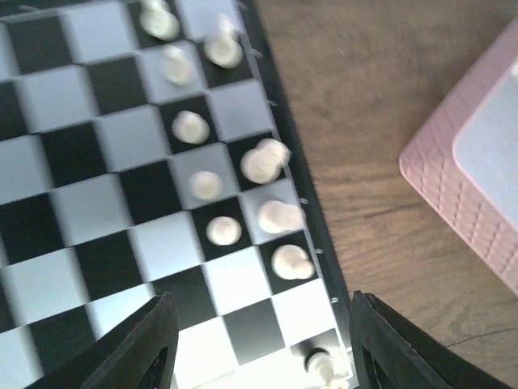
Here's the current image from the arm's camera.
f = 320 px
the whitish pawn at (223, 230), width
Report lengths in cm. 2.0cm or so.
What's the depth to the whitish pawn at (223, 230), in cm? 17.8cm or so.
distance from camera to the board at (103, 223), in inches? It's roughly 6.8in from the lens.
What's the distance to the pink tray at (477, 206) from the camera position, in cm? I'd estimate 19.0cm.
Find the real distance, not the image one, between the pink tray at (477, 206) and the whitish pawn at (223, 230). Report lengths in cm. Just about 15.3cm.
